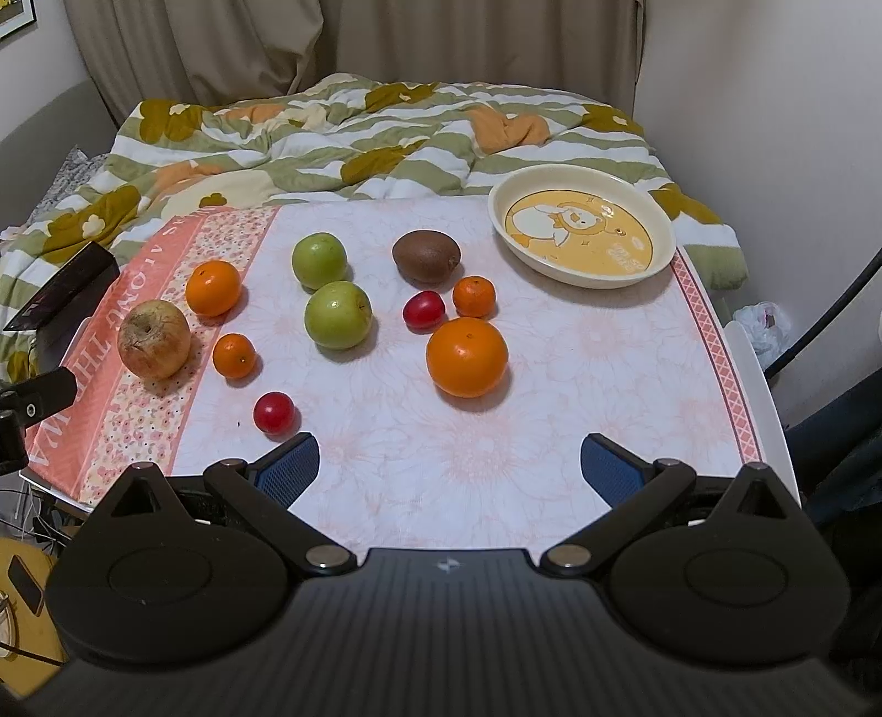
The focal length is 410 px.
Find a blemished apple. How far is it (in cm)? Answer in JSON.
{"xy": [338, 317], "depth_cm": 30.2}
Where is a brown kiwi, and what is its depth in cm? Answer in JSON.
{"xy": [427, 257], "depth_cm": 35.2}
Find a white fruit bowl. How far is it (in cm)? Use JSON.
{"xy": [604, 220], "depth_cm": 42.8}
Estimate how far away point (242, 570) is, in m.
0.05
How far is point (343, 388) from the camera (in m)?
0.31
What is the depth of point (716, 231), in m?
0.56
